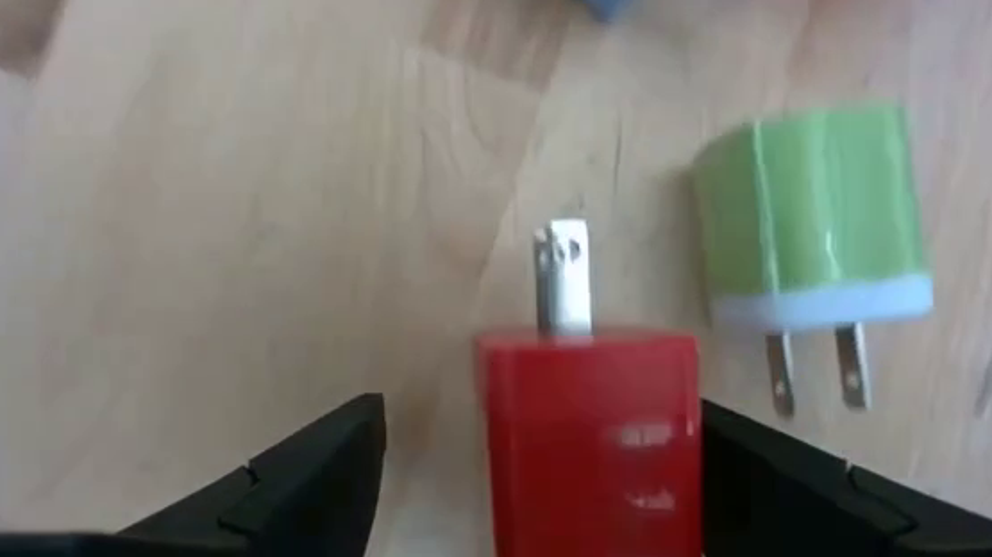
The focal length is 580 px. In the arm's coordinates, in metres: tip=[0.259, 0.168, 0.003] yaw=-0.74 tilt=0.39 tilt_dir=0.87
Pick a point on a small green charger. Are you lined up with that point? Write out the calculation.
Small green charger: pixel (815, 261)
Going straight down, the gripper lands at: (522, 414)
Offset right in the picture ≈ 0.045 m
Offset up in the picture ≈ 0.026 m
Picture right, in the arm's axes = (cos(yaw), sin(yaw)) = (cos(-0.74), sin(-0.74)) = (0.738, -0.674)
Picture up, in the arm's axes = (-sin(yaw), cos(yaw)) = (0.674, 0.738)
Move = offset right × picture right + offset up × picture up = 0.045 × (0.738, -0.674) + 0.026 × (0.674, 0.738) = (0.051, -0.011) m
Goal = tip + move = (0.259, 0.168) + (0.051, -0.011) = (0.310, 0.157) m
Length of the move = √(0.051² + (-0.011)²) = 0.052 m
Lined up (within 0.02 m)? 0.052 ≥ 0.02, so no
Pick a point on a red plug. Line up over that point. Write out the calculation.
Red plug: pixel (590, 395)
Going straight down, the gripper lands at: (522, 414)
Offset right in the picture ≈ 0.006 m
Offset up in the picture ≈ 0.007 m
Picture right, in the arm's axes = (cos(yaw), sin(yaw)) = (cos(-0.74), sin(-0.74)) = (0.738, -0.674)
Picture up, in the arm's axes = (-sin(yaw), cos(yaw)) = (0.674, 0.738)
Move = offset right × picture right + offset up × picture up = 0.006 × (0.738, -0.674) + 0.007 × (0.674, 0.738) = (0.009, 0.001) m
Goal = tip + move = (0.259, 0.168) + (0.009, 0.001) = (0.268, 0.169) m
Length of the move = √(0.009² + 0.001²) = 0.009 m
Lined up already (within 0.02 m)? 0.009 < 0.02, so yes
